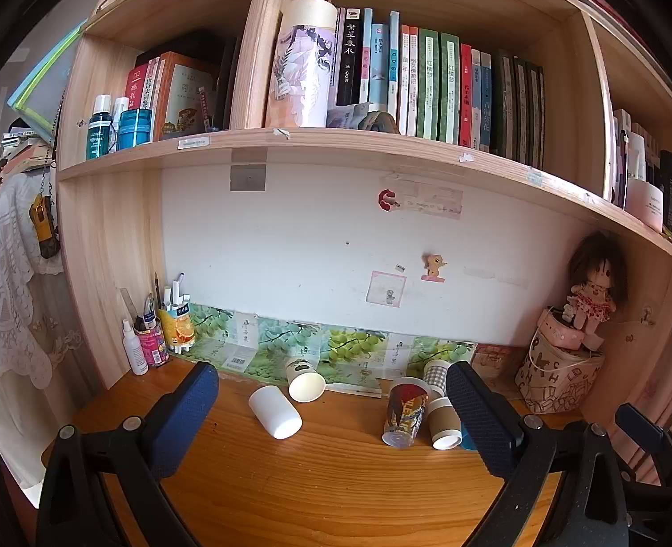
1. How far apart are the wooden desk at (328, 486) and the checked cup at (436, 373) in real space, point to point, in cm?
32.2 cm.
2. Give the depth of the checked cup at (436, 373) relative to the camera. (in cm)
52.6 cm.
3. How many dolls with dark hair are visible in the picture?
One doll.
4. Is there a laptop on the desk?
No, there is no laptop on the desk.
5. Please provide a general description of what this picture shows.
The picture shows a wooden desk with several cups on it, beneath a shelf of books and other items, with dark gripper fingers in the foreground.
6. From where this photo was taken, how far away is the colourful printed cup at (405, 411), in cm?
41.5 cm.
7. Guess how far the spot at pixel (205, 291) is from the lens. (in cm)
62.3 cm.
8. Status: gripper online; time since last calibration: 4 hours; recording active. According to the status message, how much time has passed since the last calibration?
The status message reports that 4 hours have passed since the last calibration.
